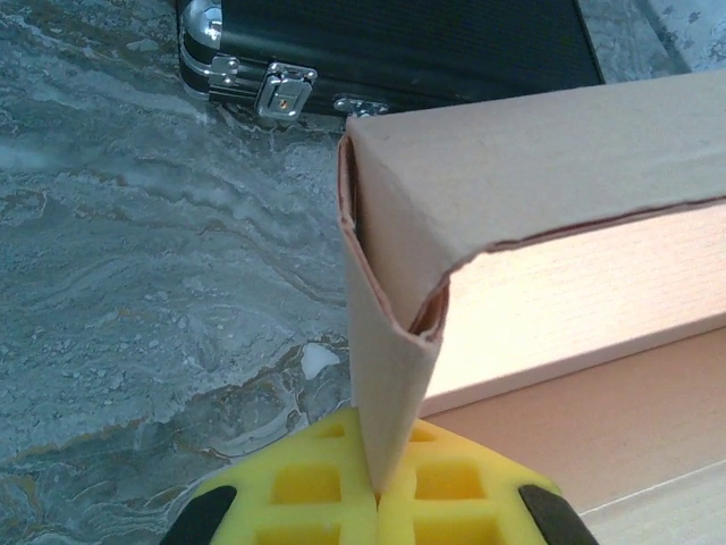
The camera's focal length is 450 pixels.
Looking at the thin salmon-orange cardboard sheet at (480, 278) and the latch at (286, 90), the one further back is the latch.
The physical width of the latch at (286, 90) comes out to 2.6 centimetres.
